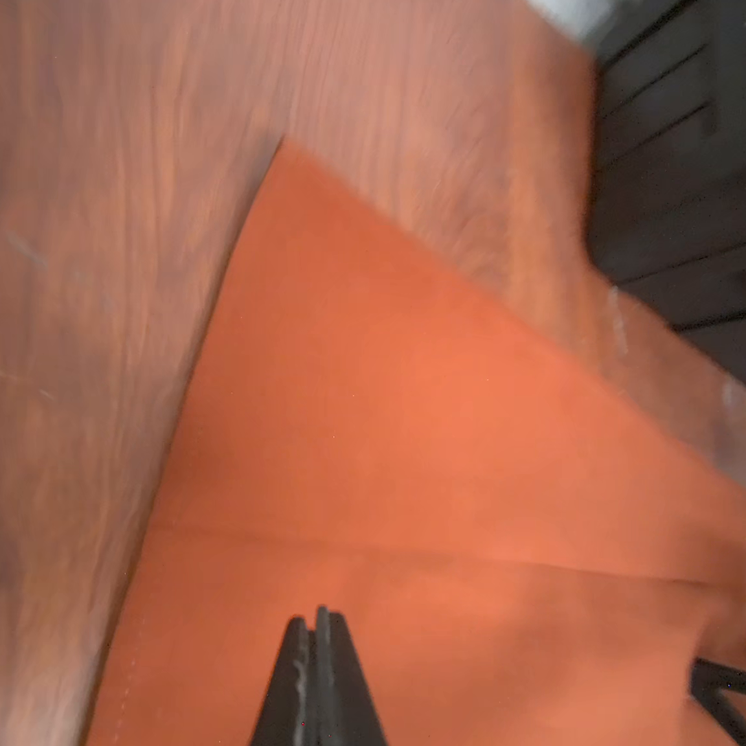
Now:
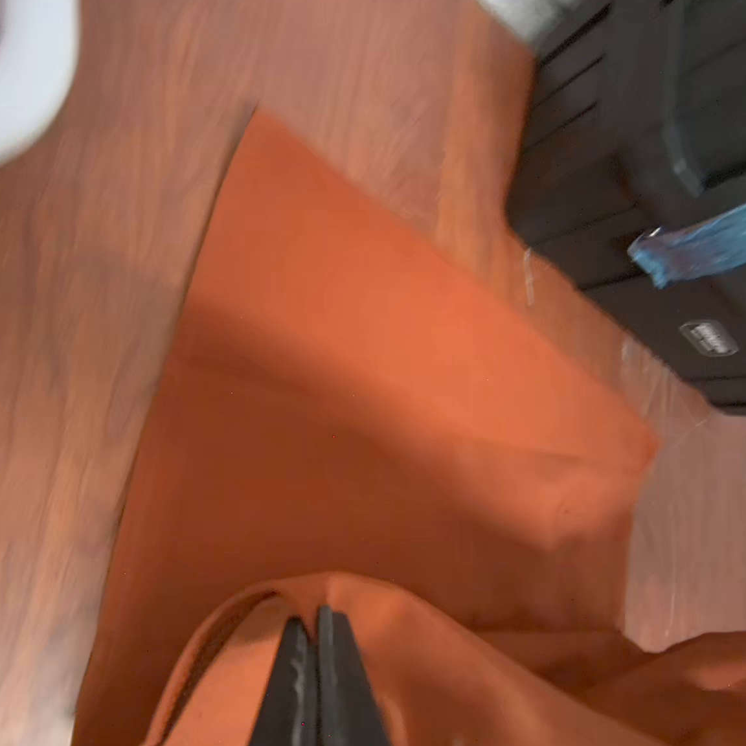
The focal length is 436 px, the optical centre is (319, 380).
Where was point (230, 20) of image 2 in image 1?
[239, 31]
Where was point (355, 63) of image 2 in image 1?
[396, 78]
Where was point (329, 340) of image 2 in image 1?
[395, 444]
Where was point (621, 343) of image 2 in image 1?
[722, 387]
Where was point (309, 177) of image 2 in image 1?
[353, 227]
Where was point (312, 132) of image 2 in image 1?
[351, 168]
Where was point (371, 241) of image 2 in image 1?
[435, 302]
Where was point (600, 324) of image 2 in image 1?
[698, 367]
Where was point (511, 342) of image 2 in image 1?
[608, 407]
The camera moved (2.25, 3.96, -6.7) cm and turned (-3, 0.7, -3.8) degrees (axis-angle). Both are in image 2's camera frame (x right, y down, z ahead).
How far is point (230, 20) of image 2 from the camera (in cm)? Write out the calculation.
Match in image 1: (239, 31)
Lens distortion: small, but non-square pixels can throw off triangulation
Depth: about 23.9 cm
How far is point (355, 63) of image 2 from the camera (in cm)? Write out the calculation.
Match in image 1: (396, 78)
Lens distortion: small, but non-square pixels can throw off triangulation
Depth: about 27.9 cm
